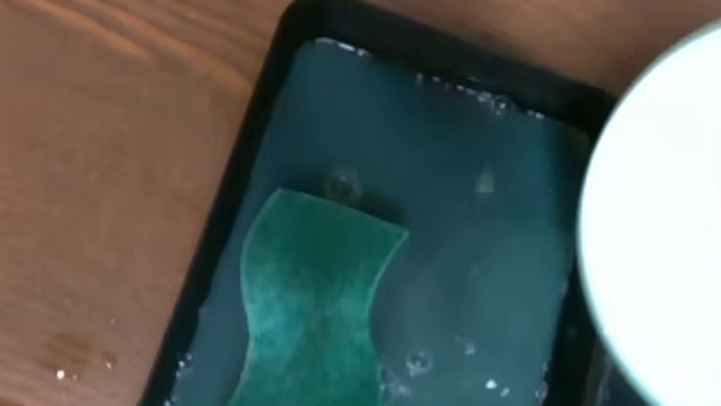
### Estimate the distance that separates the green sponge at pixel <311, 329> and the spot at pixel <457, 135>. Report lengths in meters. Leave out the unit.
0.132

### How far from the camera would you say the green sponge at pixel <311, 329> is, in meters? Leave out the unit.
0.319

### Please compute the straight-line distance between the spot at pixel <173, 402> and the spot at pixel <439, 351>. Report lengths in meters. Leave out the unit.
0.127

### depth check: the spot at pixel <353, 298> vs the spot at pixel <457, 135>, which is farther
spot at pixel <457, 135>

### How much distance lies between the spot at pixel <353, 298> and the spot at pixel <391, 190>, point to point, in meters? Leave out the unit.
0.067

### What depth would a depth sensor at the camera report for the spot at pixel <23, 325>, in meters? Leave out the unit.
0.331

